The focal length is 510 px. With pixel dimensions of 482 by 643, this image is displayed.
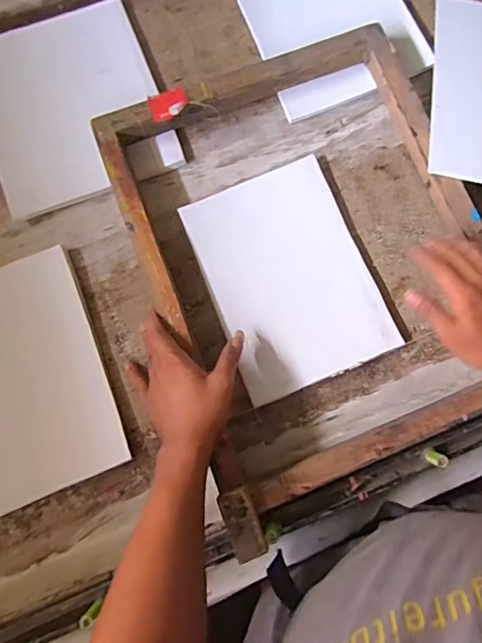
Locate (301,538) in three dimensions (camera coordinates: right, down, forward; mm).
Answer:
(72, 243, 617)

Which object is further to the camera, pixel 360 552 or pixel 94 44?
pixel 94 44

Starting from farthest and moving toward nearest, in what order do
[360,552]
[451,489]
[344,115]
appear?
[344,115] → [451,489] → [360,552]

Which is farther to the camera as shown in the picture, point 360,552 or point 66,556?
point 66,556

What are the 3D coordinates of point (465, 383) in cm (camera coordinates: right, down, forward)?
(27.3, 7.3, 61.0)

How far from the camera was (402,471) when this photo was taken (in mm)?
574

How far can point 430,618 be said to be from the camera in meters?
0.35

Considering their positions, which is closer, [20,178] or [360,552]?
[360,552]

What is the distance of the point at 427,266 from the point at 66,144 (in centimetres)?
48.2

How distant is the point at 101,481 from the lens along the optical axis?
0.63m

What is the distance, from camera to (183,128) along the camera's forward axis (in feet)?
2.22

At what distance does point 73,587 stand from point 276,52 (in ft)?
2.30

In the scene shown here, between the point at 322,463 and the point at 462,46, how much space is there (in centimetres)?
54.9

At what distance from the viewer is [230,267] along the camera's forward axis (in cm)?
63.3

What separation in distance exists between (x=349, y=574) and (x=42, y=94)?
651 mm

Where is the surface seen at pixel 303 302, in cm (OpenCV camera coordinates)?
(7.9, -2.5, 63.3)

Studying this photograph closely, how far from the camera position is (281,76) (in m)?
0.63

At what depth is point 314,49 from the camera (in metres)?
0.63

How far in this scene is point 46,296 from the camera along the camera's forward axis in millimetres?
646

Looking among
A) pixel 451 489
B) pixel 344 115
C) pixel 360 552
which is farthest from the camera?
pixel 344 115

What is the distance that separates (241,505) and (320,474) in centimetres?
8.9

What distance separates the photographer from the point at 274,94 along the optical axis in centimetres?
66.5

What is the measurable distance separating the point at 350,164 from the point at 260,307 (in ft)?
0.74
